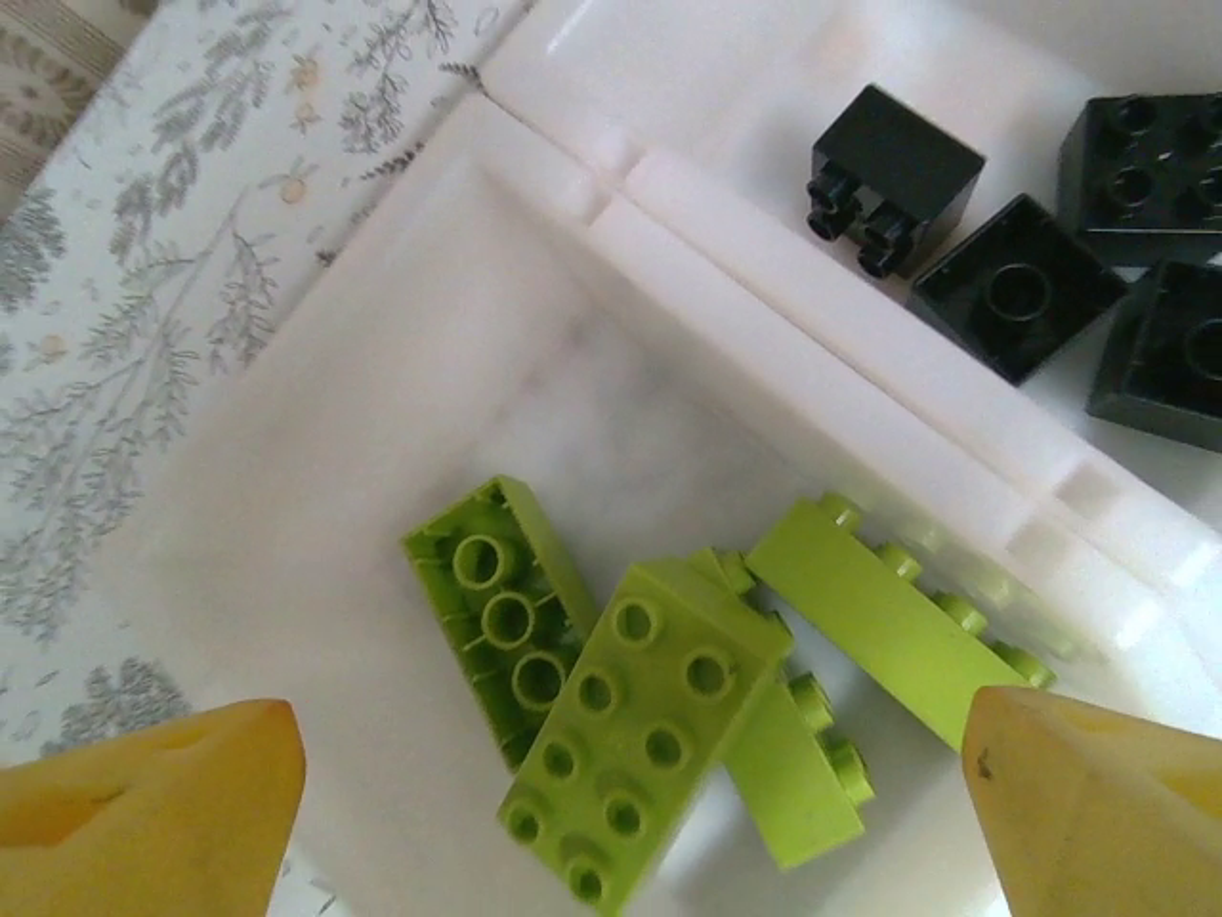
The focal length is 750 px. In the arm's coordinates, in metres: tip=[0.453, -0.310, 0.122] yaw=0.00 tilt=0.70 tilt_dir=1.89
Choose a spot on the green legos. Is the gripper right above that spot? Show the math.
Green legos: at (640, 746)
Going straight down, the gripper lands at: (691, 697)
Error right in the image ≈ -0.009 m
Error up in the image ≈ -0.009 m
Image right, in the arm's axes = (cos(yaw), sin(yaw)) = (cos(0.00), sin(0.00)) = (1.000, 0.000)
Image up, in the arm's axes = (-sin(yaw), cos(yaw)) = (0.000, 1.000)
Move = error right × image right + error up × image up = -0.009 × (1.000, 0.000) + (-0.009) × (0.000, 1.000) = (-0.009, -0.009) m
New position = tip + move = (0.453, -0.310) + (-0.009, -0.009) = (0.444, -0.319) m
Length of the move = √((-0.009)² + (-0.009)²) = 0.013 m
Lined up (within 0.02 m)? 0.013 < 0.02, so yes
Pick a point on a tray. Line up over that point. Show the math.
Tray: at (841, 383)
Going straight down, the gripper lands at: (691, 697)
Error right in the image ≈ 0.029 m
Error up in the image ≈ 0.048 m
Image right, in the arm's axes = (cos(yaw), sin(yaw)) = (cos(0.00), sin(0.00)) = (1.000, 0.000)
Image up, in the arm's axes = (-sin(yaw), cos(yaw)) = (0.000, 1.000)
Move = error right × image right + error up × image up = 0.029 × (1.000, 0.000) + 0.048 × (0.000, 1.000) = (0.029, 0.048) m
New position = tip + move = (0.453, -0.310) + (0.029, 0.048) = (0.482, -0.262) m
Length of the move = √(0.029² + 0.048²) = 0.056 m
Lined up to begin with (within 0.02 m)? 0.056 ≥ 0.02, so no
